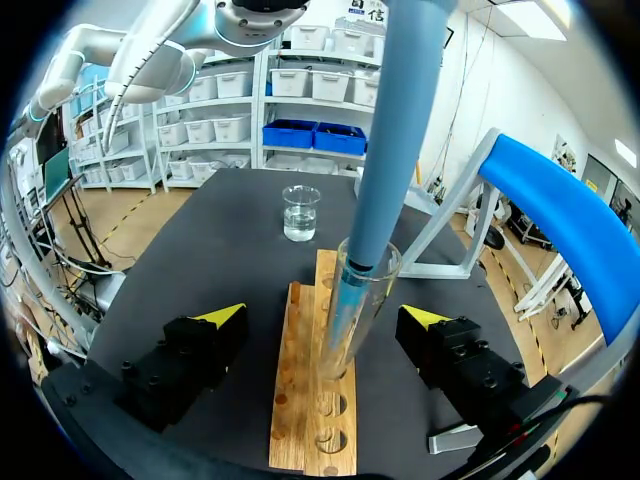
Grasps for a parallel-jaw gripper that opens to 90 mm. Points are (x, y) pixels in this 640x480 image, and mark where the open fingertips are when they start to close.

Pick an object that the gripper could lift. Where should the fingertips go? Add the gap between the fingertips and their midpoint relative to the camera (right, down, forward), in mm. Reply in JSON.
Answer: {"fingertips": [[276, 209], [323, 211]], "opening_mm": 84, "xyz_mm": [-43, -41, 369]}

